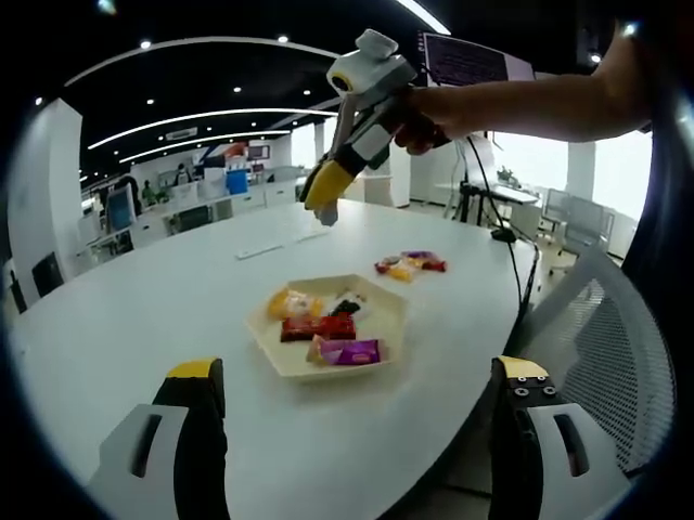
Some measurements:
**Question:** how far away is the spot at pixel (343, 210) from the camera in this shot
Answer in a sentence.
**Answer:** I'd say 101.9 centimetres.

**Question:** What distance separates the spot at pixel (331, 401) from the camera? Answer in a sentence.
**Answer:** It's roughly 20.3 centimetres from the lens.

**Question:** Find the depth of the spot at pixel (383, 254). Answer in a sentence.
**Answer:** That's 55.3 centimetres.

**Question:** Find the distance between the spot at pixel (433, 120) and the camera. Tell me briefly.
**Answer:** 20.8 centimetres.

